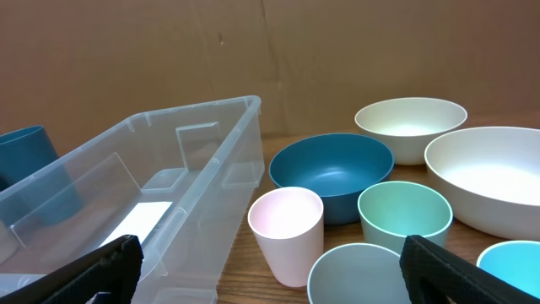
Between the dark blue bowl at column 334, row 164 and the green cup, my fingertips are closest to the green cup.
